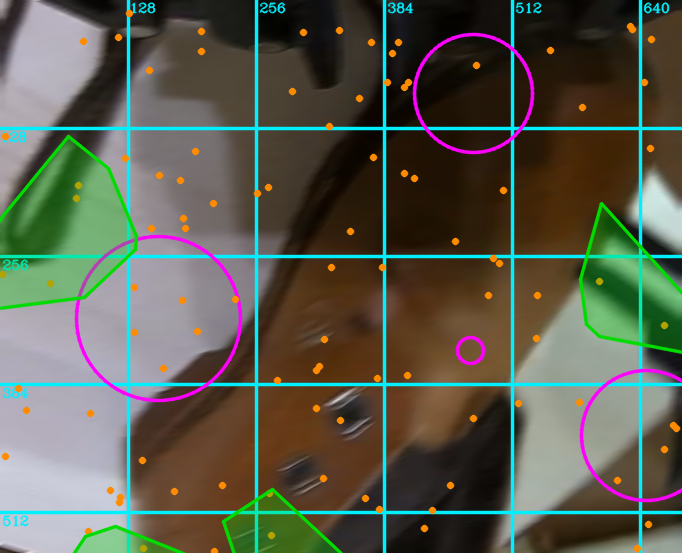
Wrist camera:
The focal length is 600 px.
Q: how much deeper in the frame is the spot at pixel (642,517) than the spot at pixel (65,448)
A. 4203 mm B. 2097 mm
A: B
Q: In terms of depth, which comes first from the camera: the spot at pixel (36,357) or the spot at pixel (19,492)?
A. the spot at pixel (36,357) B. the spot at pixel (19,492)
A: A
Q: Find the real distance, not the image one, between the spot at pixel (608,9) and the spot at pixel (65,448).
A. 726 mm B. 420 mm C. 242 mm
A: C
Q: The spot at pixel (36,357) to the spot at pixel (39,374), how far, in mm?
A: 8 mm
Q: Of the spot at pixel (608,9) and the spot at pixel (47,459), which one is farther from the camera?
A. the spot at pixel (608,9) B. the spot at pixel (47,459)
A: B
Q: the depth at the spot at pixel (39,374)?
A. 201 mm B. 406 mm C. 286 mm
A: A
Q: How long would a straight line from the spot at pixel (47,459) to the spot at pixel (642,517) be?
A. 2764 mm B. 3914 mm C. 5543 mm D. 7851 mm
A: A
